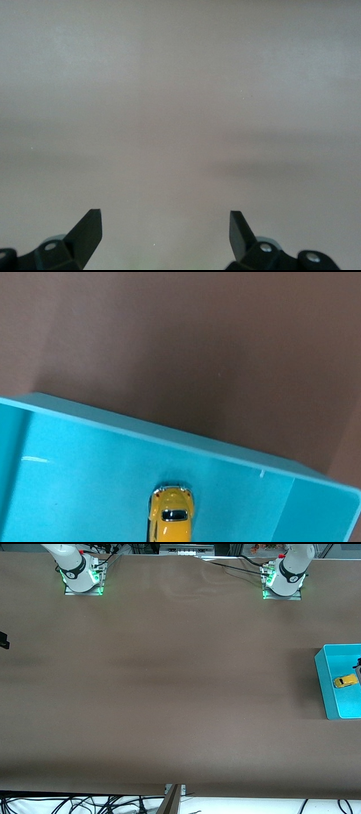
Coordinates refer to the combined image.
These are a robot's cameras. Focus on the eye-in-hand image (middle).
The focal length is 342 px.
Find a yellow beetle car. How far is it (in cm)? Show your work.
Location: (169, 532)
Opposite edges: (147, 531), (191, 535)
Size in the image = sqrt((191 - 147)**2 + (535 - 531)**2) = 44 px
Real size ~ 4.5 cm
Distance from the camera = focal length * real size / size in the image = 342 * 4.5 / 44 = 35.0 cm
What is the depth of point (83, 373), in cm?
31.7
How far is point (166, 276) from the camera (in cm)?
31.5
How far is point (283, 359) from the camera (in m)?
0.362
